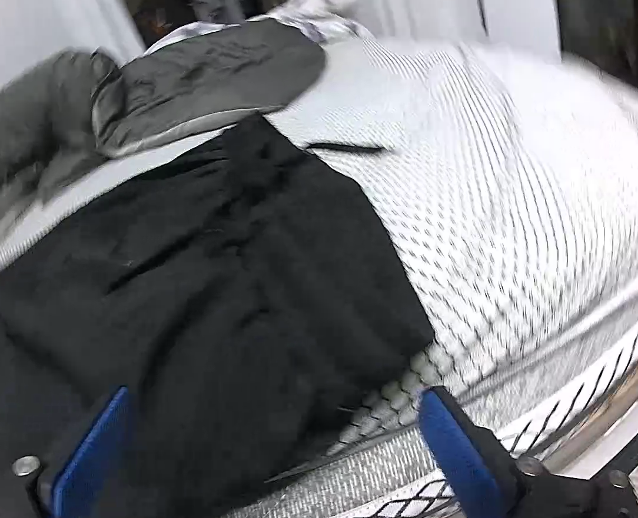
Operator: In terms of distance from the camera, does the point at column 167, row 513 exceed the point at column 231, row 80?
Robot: No
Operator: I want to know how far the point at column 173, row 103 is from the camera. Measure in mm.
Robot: 712
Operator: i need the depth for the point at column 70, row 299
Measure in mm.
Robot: 228
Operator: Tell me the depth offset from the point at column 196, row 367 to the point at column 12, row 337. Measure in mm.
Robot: 57
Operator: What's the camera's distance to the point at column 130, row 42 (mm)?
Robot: 1423
